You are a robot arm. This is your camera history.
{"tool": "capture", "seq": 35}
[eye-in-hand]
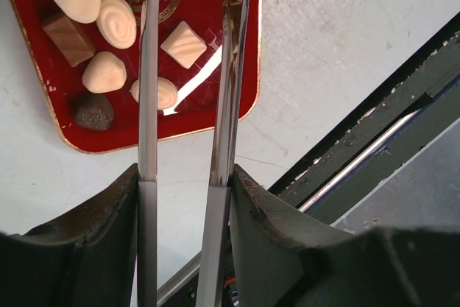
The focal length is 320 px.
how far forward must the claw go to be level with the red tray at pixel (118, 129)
Approximately 93 millimeters.
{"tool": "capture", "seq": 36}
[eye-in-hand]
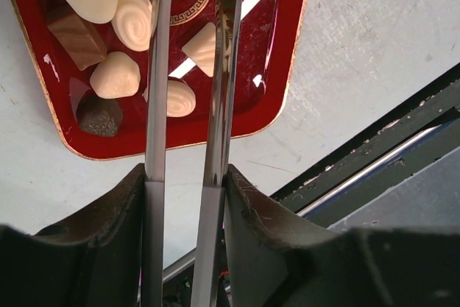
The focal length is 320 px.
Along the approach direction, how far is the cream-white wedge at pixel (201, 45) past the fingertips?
Approximately 92 millimeters.
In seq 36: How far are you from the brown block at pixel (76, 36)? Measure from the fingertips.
Approximately 101 millimeters.
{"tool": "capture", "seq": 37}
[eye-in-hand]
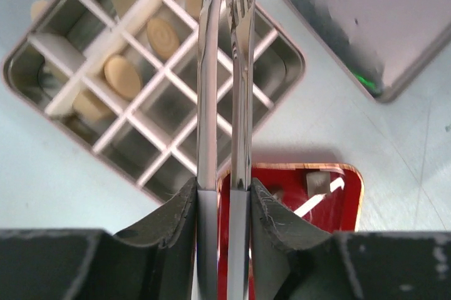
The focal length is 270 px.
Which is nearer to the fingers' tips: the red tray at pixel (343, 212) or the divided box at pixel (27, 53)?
The divided box.
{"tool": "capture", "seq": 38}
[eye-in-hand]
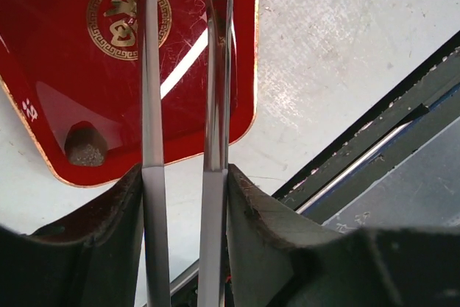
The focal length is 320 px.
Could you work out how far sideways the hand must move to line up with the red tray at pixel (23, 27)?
99 millimeters left.
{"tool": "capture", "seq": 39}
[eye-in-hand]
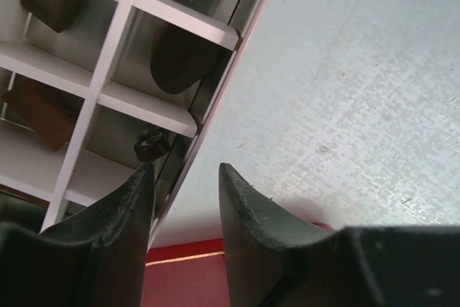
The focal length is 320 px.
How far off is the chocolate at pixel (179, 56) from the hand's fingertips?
Approximately 52 millimeters.
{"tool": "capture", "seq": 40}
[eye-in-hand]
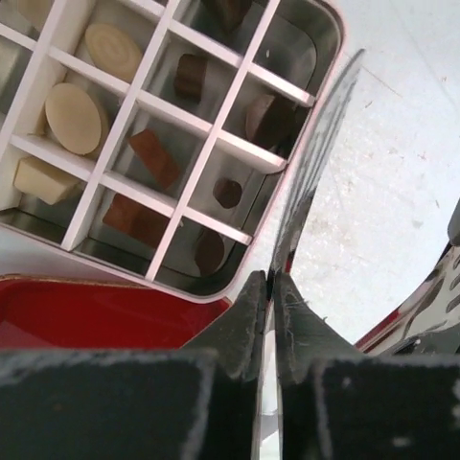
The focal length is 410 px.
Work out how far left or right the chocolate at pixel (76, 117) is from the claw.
112 millimeters left.
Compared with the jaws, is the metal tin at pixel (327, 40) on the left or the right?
Right.
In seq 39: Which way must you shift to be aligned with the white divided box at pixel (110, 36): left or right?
Left.
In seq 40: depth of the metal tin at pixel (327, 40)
Approximately 245 millimeters.
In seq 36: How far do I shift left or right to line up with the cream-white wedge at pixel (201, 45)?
10 millimeters right.
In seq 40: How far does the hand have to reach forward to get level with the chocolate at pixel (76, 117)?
Approximately 117 millimeters.
